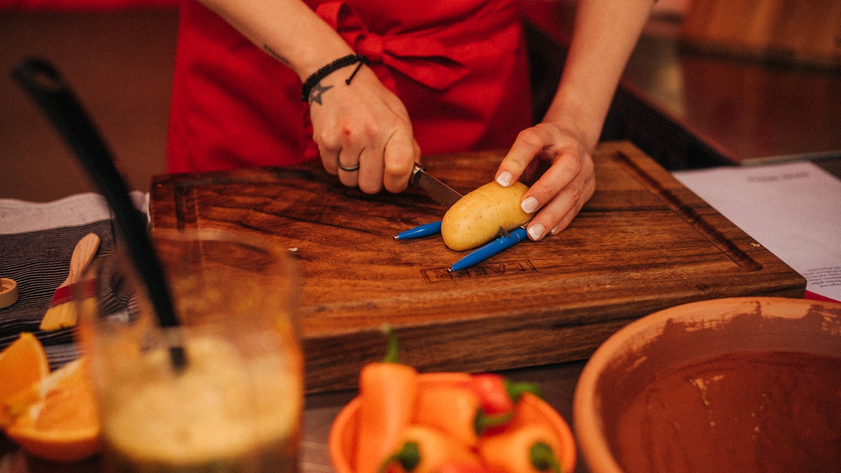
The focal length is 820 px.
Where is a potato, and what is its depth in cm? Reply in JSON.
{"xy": [483, 215], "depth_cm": 66.4}
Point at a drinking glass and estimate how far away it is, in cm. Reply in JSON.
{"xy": [218, 351], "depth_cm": 36.6}
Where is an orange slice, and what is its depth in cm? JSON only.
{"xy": [58, 416], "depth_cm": 47.0}
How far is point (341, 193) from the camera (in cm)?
76.8
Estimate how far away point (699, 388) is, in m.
0.55
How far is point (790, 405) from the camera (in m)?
0.56
